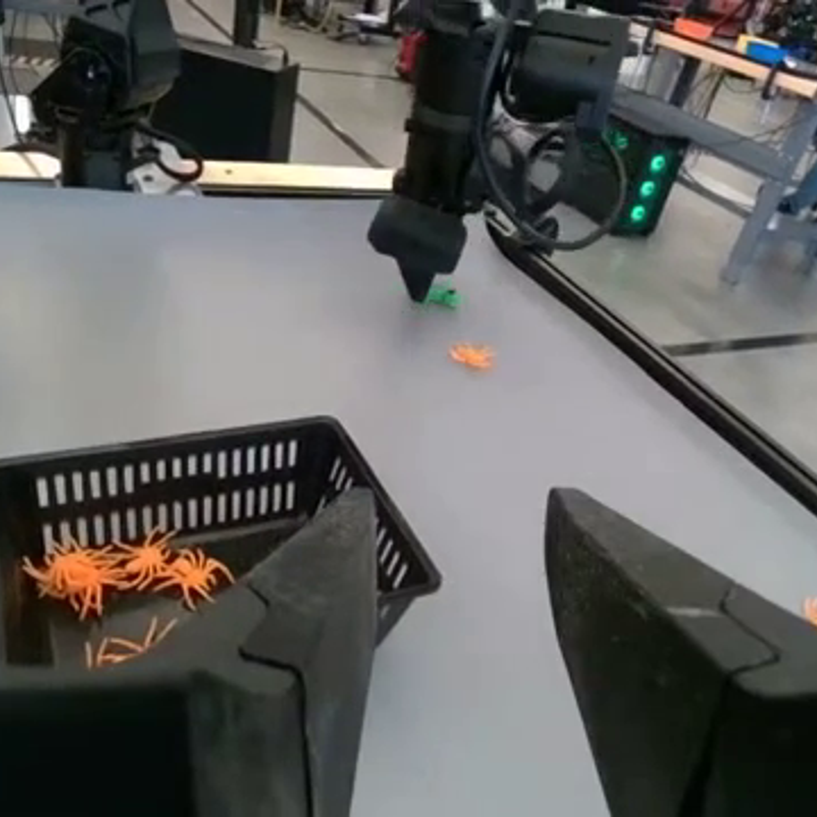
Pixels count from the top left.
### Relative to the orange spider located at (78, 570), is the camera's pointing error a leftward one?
no

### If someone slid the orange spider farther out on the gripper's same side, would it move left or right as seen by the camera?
left

